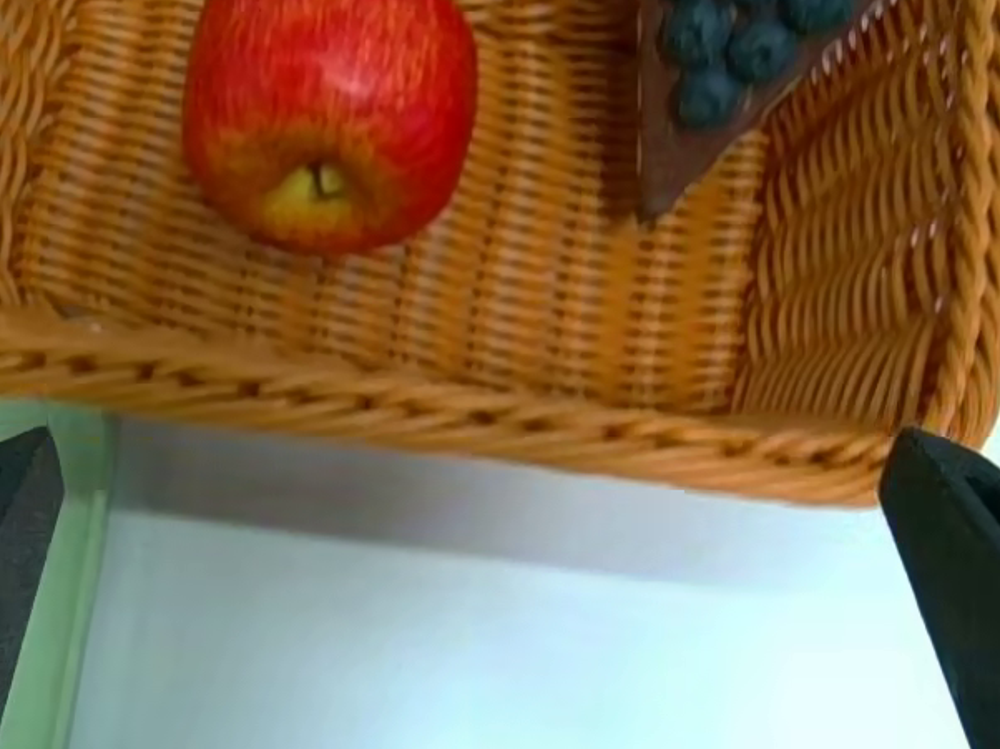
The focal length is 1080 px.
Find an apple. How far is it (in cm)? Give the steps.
Pixel: (333, 52)
Edges: (186, 73), (474, 111)
Span in the image = sqrt((474 - 186)^2 + (111 - 73)^2) = 290 px
Real span ≈ 7.2 cm
Depth = focal length * real span / span in the image = 1080 * 7.2 / 290 = 26.8 cm
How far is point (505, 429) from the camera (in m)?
0.237
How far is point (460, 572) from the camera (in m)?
0.320
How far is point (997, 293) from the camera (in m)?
0.240
